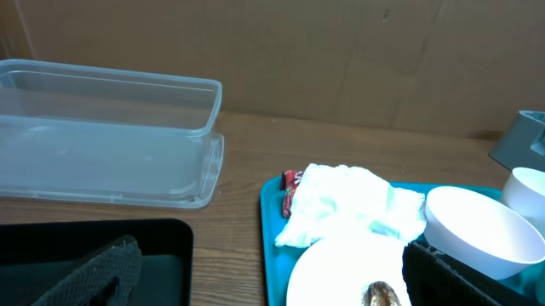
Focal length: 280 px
Operator: How much reach is still needed along the approach axis to get level with the black tray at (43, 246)? Reply in plain English.
Robot: The black tray is 115 mm ahead.
Operator: Estimate the left/right move needed to align the gripper with the small red wrapper. Reply in plain English.
Robot: About 24 mm to the right.
Operator: If we only count the gripper's forward direction, how far is the small red wrapper from the fingertips? Reply in plain English.
Robot: It's 231 mm.
